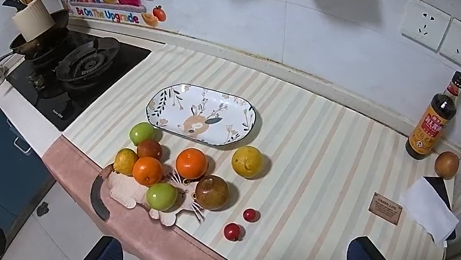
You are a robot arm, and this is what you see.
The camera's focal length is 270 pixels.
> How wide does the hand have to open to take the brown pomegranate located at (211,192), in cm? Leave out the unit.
6.6
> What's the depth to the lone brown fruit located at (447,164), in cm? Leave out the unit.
49.2
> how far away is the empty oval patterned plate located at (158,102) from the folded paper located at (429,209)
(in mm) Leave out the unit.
699
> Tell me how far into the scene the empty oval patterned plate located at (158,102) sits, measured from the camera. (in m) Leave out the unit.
0.669
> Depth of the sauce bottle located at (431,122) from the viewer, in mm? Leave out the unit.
464
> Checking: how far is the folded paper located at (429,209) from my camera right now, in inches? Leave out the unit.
18.5
